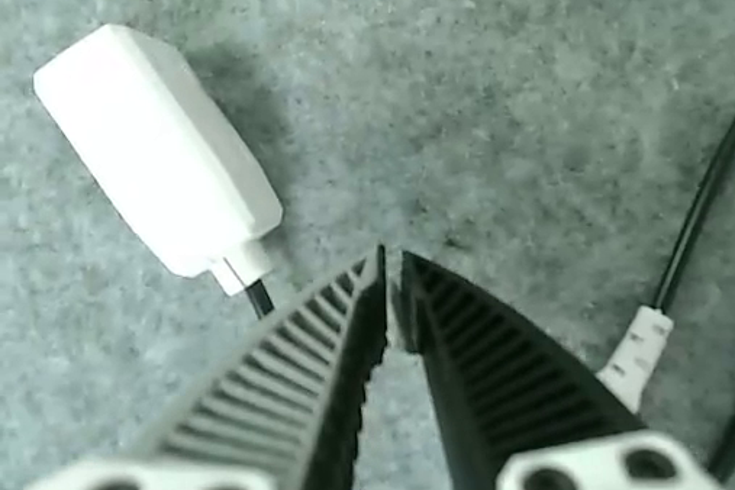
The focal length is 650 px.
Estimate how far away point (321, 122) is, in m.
0.149
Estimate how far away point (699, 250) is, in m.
0.140
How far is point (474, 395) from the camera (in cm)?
8.8
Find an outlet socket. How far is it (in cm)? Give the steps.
Location: (155, 154)
Endpoints: (83, 38), (254, 280)
Size in pixels = sqrt((254 - 83)^2 + (280 - 38)^2) = 296 px
True size: about 5.7 cm
Distance from the camera = focal length * true size / size in pixels = 650 * 5.7 / 296 = 12.5 cm
